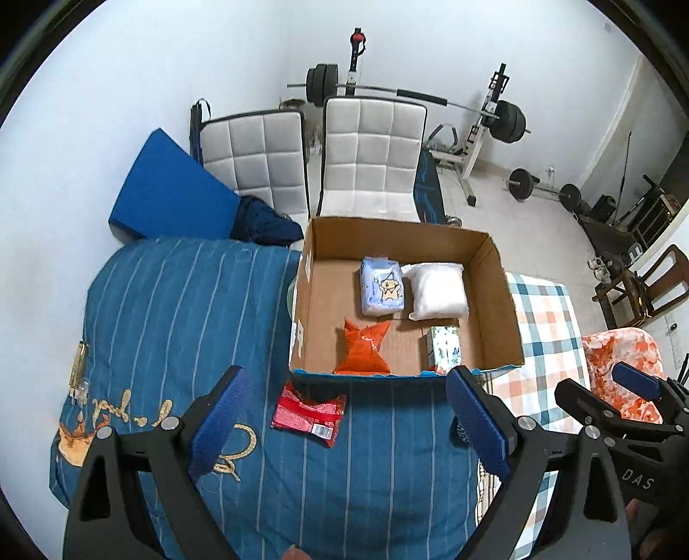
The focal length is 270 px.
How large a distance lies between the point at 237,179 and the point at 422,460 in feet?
3.168

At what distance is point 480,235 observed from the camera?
0.425m

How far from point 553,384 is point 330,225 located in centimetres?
53.1

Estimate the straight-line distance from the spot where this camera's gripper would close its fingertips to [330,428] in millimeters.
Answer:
255

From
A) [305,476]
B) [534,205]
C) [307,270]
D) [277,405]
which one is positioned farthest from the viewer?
[534,205]

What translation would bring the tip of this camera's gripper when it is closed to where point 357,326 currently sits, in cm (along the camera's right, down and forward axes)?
(2.1, 2.1, 30.4)

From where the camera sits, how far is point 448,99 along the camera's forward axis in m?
1.423

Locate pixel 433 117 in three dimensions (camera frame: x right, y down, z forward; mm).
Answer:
(656, -1290, 1564)

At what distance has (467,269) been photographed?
49.9 cm

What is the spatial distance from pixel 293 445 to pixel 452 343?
289 millimetres

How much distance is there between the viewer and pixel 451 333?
1.317ft

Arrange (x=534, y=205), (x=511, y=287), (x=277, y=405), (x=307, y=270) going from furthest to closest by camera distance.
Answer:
(x=534, y=205)
(x=511, y=287)
(x=307, y=270)
(x=277, y=405)

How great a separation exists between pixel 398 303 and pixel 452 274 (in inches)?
4.30

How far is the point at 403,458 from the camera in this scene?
0.334 meters

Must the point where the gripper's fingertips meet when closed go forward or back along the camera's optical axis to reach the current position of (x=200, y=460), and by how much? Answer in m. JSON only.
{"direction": "back", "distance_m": 0.069}

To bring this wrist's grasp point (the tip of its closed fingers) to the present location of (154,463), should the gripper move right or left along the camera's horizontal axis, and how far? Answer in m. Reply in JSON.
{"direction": "left", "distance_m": 0.052}

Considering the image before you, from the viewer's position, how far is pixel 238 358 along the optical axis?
15.41 inches

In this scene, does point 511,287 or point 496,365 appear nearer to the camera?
point 496,365

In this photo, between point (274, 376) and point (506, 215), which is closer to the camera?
point (274, 376)

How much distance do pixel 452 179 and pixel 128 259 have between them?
6.837ft

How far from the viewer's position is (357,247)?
0.468m

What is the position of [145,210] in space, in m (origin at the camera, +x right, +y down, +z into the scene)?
(-0.490, -0.200, 0.493)

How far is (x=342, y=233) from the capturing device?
437 mm

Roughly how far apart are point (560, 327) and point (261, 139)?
997mm

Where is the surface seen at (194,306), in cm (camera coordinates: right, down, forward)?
(-26.9, 2.6, 42.1)

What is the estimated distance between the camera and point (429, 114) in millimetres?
1552

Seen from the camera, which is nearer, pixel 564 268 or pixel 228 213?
pixel 228 213
